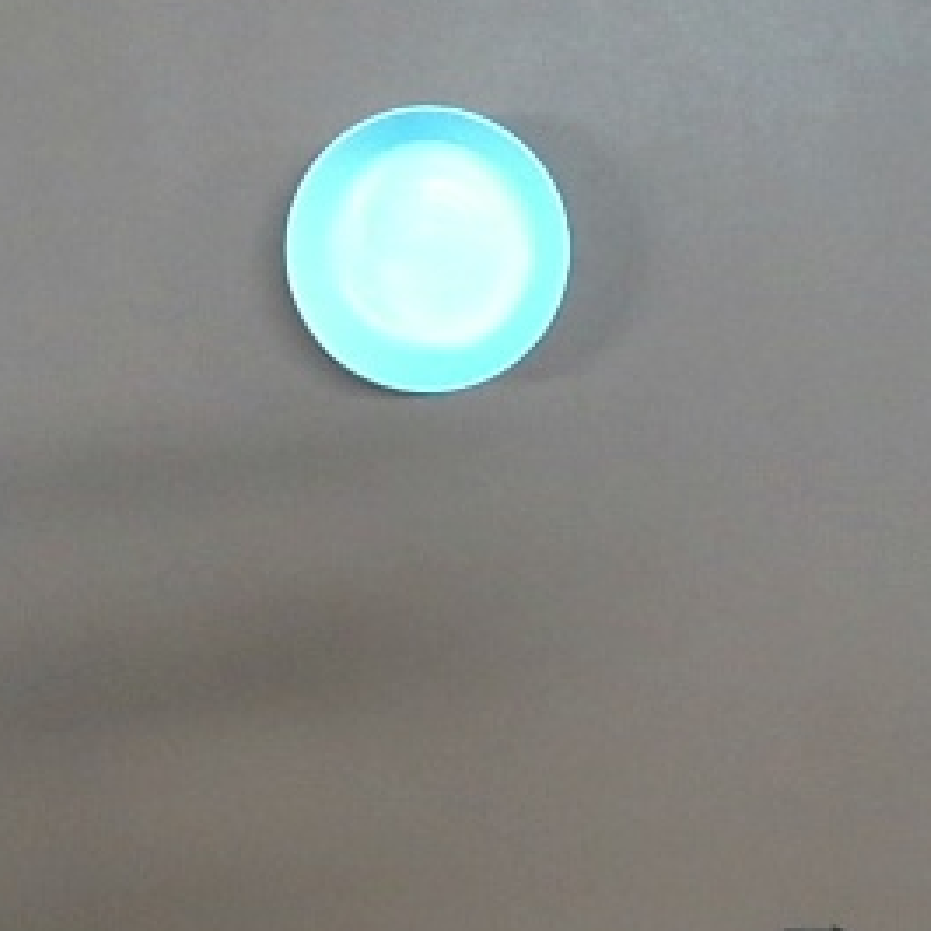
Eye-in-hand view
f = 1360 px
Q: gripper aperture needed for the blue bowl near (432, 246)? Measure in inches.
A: It's about 4.7 in across.
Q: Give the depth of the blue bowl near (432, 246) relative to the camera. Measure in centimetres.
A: I'd estimate 59.7 cm.
